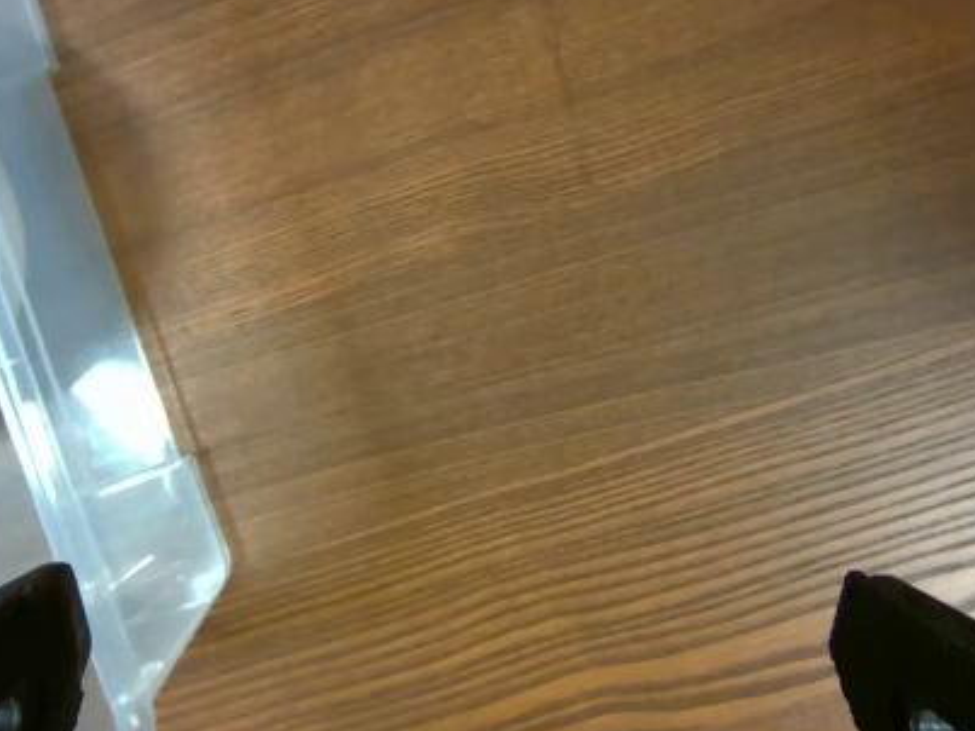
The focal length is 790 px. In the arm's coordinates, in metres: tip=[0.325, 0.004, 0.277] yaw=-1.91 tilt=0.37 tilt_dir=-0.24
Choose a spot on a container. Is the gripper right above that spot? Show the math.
Container: at (47, 478)
Where the gripper would land: (503, 354)
Offset right in the picture: about -0.160 m
Offset up in the picture: about -0.034 m
Picture right, in the arm's axes = (cos(yaw), sin(yaw)) = (cos(-1.91), sin(-1.91)) = (-0.333, -0.943)
Picture up, in the arm's axes = (-sin(yaw), cos(yaw)) = (0.943, -0.333)
Move = offset right * picture right + offset up * picture up = -0.160 * (-0.333, -0.943) + (-0.034) * (0.943, -0.333) = (0.021, 0.162) m
Target = tip + move = (0.325, 0.004) + (0.021, 0.162) = (0.346, 0.166) m
Length of the move = sqrt(0.021^2 + 0.162^2) = 0.163 m
Lined up (within 0.02 m)? 0.163 >= 0.02, so no
